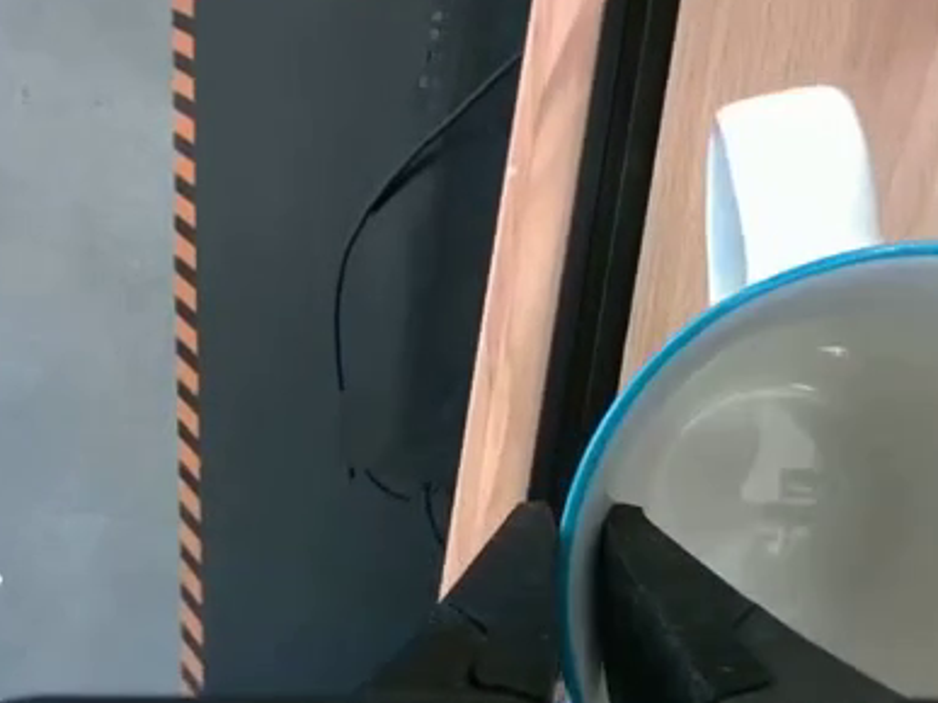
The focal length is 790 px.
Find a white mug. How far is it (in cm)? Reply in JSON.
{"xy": [934, 437], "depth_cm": 11.6}
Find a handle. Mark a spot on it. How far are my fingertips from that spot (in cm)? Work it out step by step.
Where the fingertips would meet: pixel (584, 544), depth ≈ 11.0 cm
Handle: pixel (788, 168), depth ≈ 11.1 cm
Ahead = object depth - fingertip depth = 11.1 - 11.0 = 0.1 cm
Right of the fingertips ≈ 2.9 cm
Down from the fingertips ≈ -5.3 cm
Straight-line distance = sqrt(ahead^2 + right^2 + down^2) = sqrt(0.1^2 + 2.9^2 + (-5.3)^2) = 6.0 cm
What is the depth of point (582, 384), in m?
0.217
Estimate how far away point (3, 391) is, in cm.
127.4
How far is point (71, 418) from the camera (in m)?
1.245
